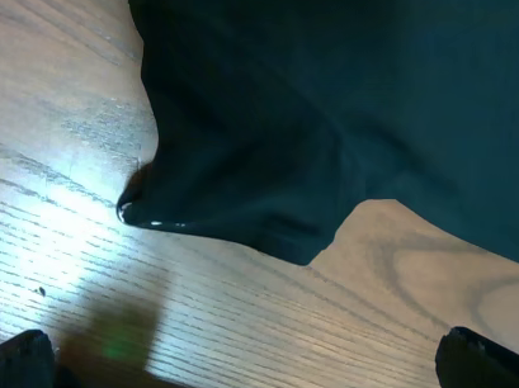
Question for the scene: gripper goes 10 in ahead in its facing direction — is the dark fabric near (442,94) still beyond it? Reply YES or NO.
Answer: NO.
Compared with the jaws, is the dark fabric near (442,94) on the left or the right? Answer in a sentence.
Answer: The side of the gripper that the dark fabric near (442,94) is on is the right.
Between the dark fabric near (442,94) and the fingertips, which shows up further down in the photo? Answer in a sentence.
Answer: In the photo, the fingertips appear further down.
